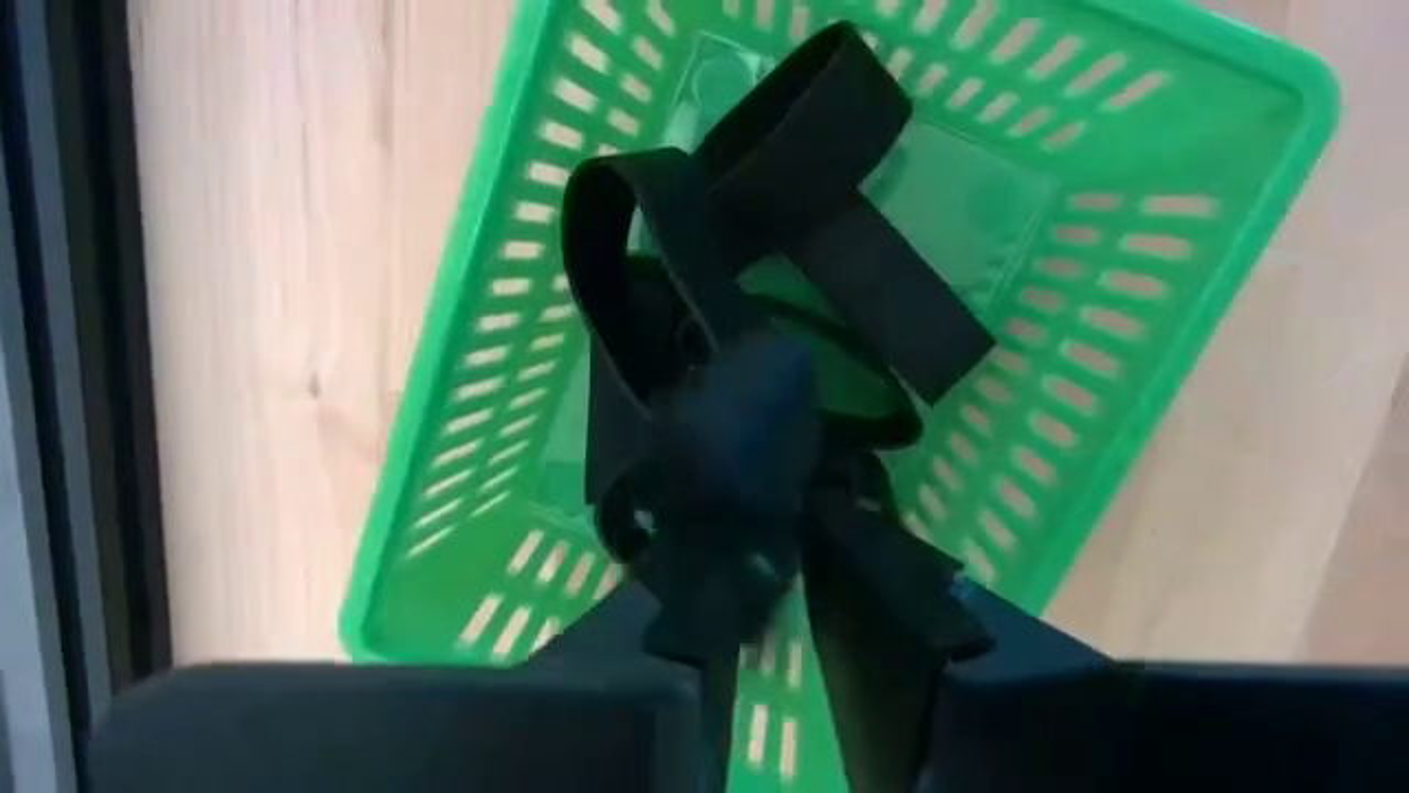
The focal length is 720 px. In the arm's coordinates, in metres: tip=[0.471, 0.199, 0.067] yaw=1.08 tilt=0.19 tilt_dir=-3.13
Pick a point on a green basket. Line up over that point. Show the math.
Green basket: pixel (1088, 177)
Spot straight below the gripper: (776, 527)
Error right in the image ≈ 0.063 m
Error up in the image ≈ 0.058 m
Image right, in the arm's axes = (cos(yaw), sin(yaw)) = (cos(1.08), sin(1.08)) = (0.471, 0.882)
Image up, in the arm's axes = (-sin(yaw), cos(yaw)) = (-0.882, 0.471)
Move = error right × image right + error up × image up = 0.063 × (0.471, 0.882) + 0.058 × (-0.882, 0.471) = (-0.021, 0.083) m
Goal = tip + move = (0.471, 0.199) + (-0.021, 0.083) = (0.450, 0.282) m
Length of the move = √((-0.021)² + 0.083²) = 0.086 m
Already lined up (within 0.02 m)? 0.086 ≥ 0.02, so no
